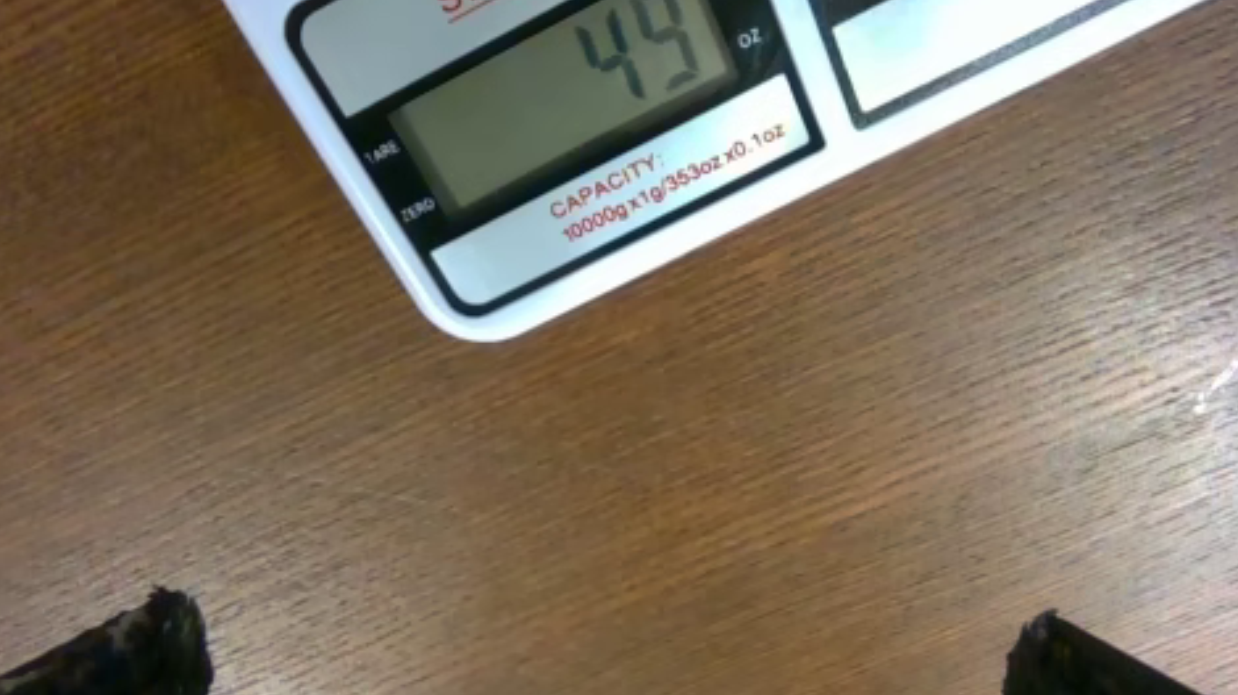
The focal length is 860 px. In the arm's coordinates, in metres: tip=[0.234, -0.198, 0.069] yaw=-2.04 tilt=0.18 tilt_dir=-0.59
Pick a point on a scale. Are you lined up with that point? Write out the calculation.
Scale: pixel (588, 61)
Where the gripper would land: (613, 413)
Error right in the picture ~ -0.005 m
Error up in the picture ~ 0.066 m
Picture right, in the arm's axes = (cos(yaw), sin(yaw)) = (cos(-2.04), sin(-2.04)) = (-0.452, -0.892)
Picture up, in the arm's axes = (-sin(yaw), cos(yaw)) = (0.892, -0.452)
Move = error right * picture right + error up * picture up = -0.005 * (-0.452, -0.892) + 0.066 * (0.892, -0.452) = (0.061, -0.025) m
New position = tip + move = (0.234, -0.198) + (0.061, -0.025) = (0.295, -0.223) m
Distance to move = sqrt(0.061**2 + (-0.025)**2) = 0.066 m
Lined up (within 0.02 m)? 0.066 >= 0.02, so no
